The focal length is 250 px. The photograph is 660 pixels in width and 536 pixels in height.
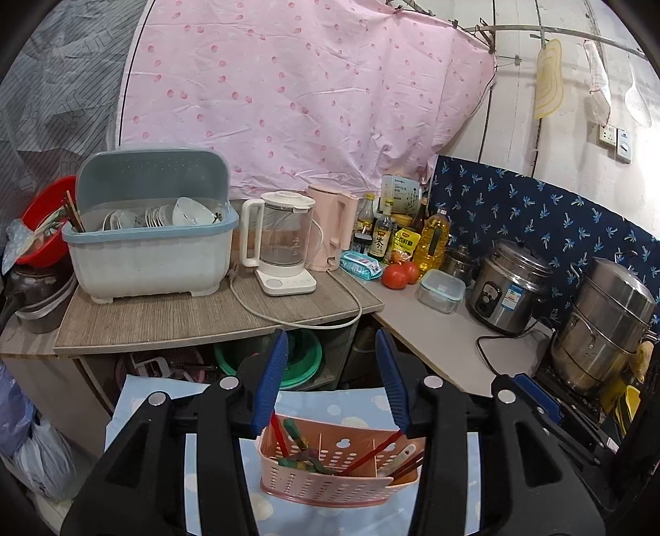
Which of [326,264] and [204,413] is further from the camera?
[326,264]

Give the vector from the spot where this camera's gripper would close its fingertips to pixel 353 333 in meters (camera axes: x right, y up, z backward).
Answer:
(0.070, -0.165, -0.623)

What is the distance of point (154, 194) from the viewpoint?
1.795 ft

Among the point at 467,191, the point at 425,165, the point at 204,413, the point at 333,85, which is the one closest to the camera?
the point at 204,413

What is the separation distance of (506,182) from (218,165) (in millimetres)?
1030

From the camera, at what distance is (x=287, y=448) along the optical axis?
0.793 ft

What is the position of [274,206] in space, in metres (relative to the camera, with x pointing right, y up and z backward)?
(-0.129, 0.143, -0.569)

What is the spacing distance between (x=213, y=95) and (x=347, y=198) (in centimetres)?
48.6

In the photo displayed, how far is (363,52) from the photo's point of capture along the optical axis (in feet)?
2.220

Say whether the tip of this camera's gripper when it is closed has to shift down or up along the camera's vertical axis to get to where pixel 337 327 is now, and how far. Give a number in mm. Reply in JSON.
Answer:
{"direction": "down", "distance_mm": 92}

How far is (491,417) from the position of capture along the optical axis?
0.060 m

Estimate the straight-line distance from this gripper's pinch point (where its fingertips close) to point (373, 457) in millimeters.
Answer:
211

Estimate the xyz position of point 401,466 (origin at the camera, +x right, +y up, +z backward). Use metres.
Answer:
(0.090, -0.252, -0.238)

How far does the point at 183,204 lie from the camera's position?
53.8cm

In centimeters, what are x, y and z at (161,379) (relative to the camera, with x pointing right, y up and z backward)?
(-32.1, -21.2, -37.0)

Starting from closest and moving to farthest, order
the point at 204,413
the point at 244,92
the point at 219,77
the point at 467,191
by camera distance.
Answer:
the point at 204,413, the point at 219,77, the point at 244,92, the point at 467,191

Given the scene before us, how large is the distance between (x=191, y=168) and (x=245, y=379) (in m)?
0.618

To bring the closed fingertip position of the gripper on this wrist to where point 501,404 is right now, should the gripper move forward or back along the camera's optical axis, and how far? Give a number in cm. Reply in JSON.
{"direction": "back", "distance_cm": 7.0}

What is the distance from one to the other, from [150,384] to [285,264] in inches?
16.88

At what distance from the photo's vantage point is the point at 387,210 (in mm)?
1012

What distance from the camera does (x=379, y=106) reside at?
83.4cm

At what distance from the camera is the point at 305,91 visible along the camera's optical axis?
2.138 ft

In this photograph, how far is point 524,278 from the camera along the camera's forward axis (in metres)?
0.592

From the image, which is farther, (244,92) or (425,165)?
(425,165)

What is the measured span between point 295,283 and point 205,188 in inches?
13.58

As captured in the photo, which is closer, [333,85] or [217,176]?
[217,176]

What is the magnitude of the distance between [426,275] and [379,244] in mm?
248
